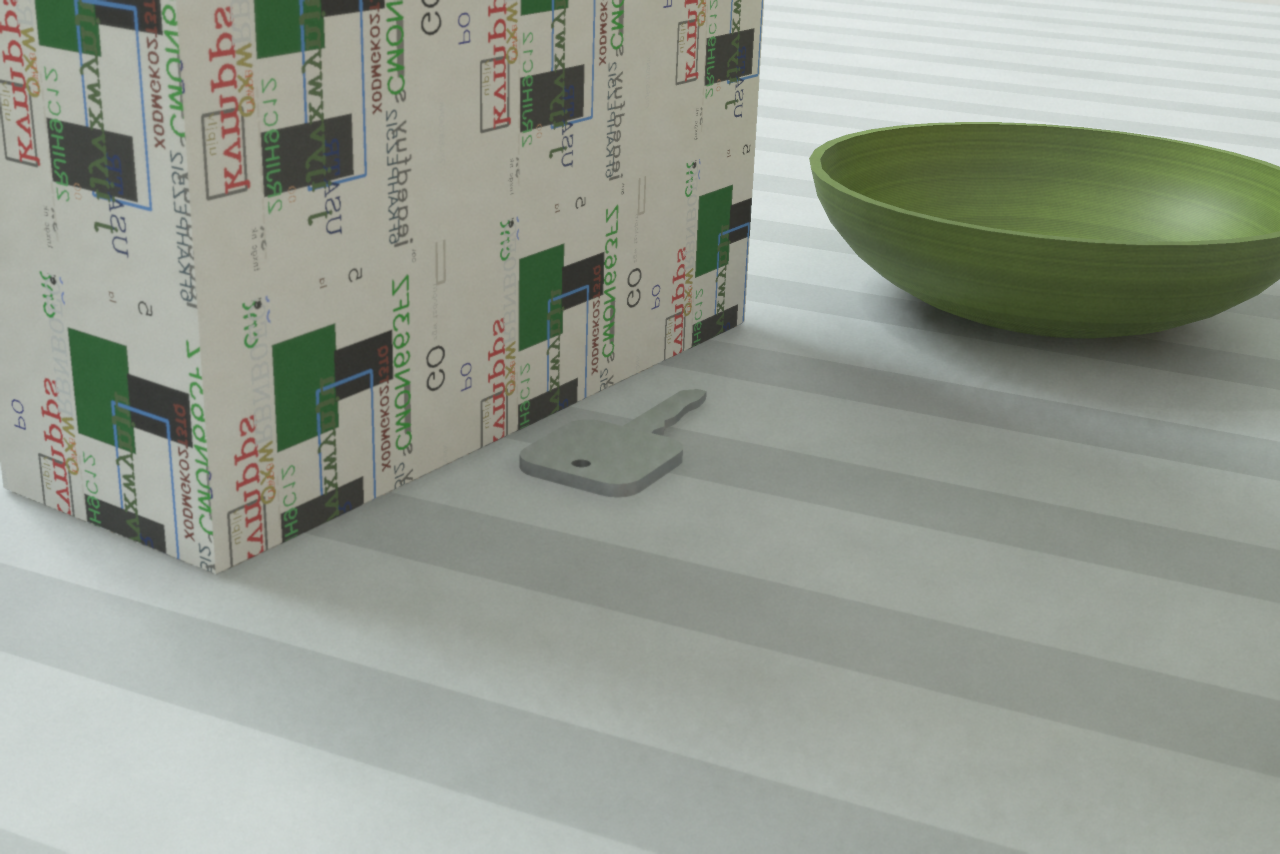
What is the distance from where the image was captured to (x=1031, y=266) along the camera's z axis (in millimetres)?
388

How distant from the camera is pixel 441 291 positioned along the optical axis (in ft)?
1.06

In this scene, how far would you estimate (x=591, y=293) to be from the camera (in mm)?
367

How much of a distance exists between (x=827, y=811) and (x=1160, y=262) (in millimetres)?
201

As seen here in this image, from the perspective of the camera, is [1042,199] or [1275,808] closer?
[1275,808]

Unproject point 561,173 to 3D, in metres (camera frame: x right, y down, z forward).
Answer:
(-0.016, -0.053, 0.347)

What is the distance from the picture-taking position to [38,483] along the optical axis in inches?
12.32

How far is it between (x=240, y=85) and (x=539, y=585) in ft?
0.32

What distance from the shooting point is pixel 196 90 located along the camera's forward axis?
261 mm

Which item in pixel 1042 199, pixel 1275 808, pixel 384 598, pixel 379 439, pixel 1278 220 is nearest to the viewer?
pixel 1275 808

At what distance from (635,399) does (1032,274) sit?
9.9 cm

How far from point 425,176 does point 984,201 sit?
23.8 cm

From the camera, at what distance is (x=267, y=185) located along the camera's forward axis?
278 millimetres

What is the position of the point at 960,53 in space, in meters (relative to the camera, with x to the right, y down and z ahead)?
(0.164, -0.191, 0.847)

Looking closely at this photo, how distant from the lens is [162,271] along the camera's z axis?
0.899 feet

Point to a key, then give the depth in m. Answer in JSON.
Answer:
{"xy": [612, 450], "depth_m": 0.342}

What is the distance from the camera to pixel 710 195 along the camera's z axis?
0.40 m

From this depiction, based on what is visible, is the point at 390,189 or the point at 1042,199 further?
the point at 1042,199
